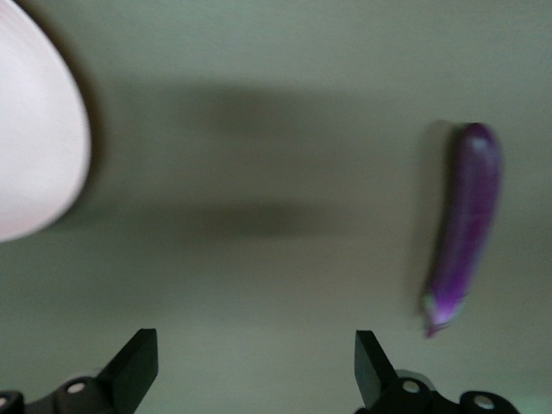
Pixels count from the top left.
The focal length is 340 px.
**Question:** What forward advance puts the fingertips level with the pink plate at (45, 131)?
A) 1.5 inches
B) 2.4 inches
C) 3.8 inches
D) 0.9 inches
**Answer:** C)

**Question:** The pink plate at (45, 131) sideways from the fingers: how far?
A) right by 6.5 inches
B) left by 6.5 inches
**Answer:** B)

